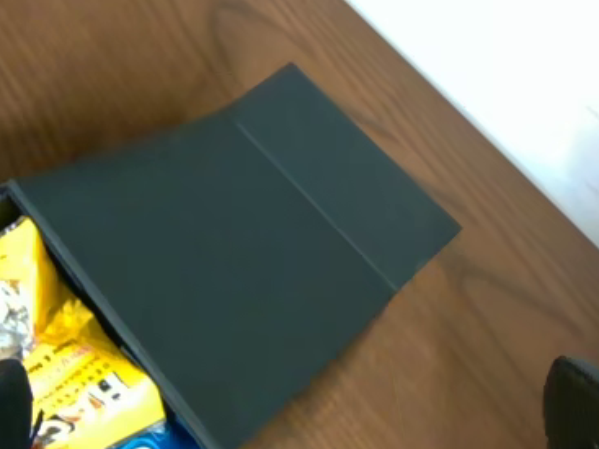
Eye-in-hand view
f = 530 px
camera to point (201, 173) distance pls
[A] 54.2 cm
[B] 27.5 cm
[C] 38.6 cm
[C] 38.6 cm
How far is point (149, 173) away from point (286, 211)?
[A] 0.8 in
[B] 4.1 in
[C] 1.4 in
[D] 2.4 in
[B] 4.1 in
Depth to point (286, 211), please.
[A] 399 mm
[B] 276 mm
[A] 399 mm
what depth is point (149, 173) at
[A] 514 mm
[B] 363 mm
[B] 363 mm
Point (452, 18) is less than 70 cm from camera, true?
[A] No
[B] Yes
[B] Yes
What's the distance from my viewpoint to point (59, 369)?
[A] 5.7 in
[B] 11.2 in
[B] 11.2 in
